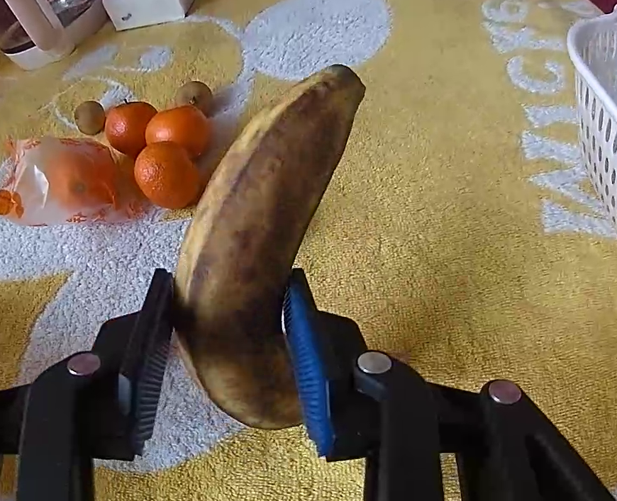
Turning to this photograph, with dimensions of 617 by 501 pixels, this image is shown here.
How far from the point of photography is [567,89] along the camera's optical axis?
0.805 feet

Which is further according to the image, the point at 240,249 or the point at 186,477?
the point at 186,477

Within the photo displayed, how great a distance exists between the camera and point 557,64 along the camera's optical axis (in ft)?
0.849

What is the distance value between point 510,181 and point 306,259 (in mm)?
119

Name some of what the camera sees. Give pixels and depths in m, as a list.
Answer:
- brown-spotted banana (266, 225): 0.106 m

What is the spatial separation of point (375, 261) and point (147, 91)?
23.9 cm

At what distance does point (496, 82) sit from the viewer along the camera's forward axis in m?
0.261

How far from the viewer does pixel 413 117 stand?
0.257m

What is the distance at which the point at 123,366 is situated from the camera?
0.077 m

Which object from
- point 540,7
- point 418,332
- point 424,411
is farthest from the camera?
point 540,7

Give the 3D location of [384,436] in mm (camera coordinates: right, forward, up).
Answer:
(14, 67, -31)

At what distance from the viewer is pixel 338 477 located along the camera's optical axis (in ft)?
0.500

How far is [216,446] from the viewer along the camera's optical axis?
0.545 ft

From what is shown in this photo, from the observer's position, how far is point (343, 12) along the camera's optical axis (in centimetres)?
33.2

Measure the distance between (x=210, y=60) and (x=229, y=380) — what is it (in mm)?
288

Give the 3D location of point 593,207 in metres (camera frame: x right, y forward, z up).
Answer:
(0.155, 0.199, 0.015)

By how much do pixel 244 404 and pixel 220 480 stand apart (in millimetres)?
58

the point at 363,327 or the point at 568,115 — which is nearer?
the point at 363,327
